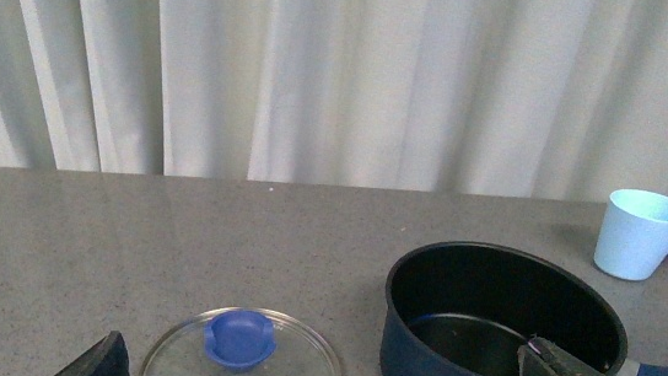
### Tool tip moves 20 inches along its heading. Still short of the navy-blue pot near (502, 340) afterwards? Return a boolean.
false

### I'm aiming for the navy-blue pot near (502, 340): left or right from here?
right

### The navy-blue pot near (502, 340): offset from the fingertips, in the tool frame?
right 8.0 inches, down 8.9 inches, forward 10.6 inches

